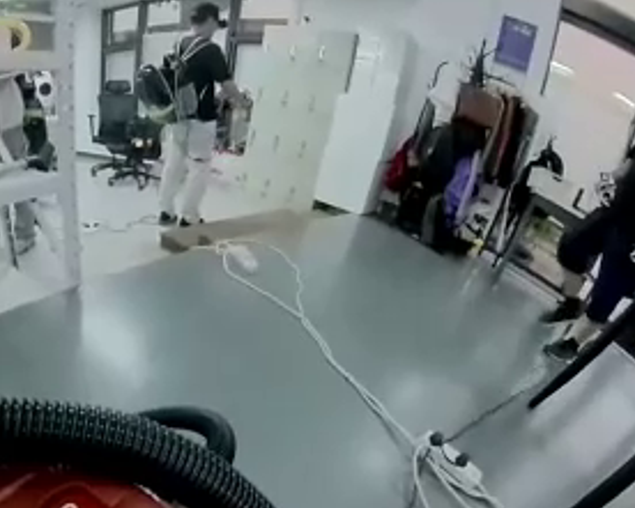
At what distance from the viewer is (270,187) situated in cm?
385.4

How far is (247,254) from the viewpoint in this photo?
5.173 feet

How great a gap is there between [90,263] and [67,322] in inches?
48.25

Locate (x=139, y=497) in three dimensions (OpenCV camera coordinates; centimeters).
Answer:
(-8.3, 12.1, 13.0)

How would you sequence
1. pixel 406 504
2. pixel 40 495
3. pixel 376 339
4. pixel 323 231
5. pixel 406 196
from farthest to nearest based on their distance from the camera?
1. pixel 406 196
2. pixel 323 231
3. pixel 376 339
4. pixel 406 504
5. pixel 40 495

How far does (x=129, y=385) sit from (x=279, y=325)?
0.576 meters

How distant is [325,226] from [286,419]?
1.965m

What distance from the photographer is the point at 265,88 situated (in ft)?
12.155

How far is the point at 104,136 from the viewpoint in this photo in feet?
12.866

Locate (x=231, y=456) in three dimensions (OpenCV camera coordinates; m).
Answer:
(-0.085, 0.227, 0.350)

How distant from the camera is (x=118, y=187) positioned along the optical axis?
3621 mm

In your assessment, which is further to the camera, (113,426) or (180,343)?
(180,343)

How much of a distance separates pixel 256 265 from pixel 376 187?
2253 millimetres

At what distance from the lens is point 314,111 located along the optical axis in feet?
11.688

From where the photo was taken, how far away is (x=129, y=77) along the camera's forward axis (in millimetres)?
4995

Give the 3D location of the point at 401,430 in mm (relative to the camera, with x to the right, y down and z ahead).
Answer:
(251, 441, 904)

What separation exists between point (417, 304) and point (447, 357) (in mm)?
429

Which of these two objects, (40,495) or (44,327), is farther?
(44,327)

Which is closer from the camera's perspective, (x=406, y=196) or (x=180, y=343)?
(x=180, y=343)

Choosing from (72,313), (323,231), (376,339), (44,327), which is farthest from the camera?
(323,231)

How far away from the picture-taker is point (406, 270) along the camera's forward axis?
2.278m

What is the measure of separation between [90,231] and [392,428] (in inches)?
96.38

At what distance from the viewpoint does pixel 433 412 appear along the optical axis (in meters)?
1.043
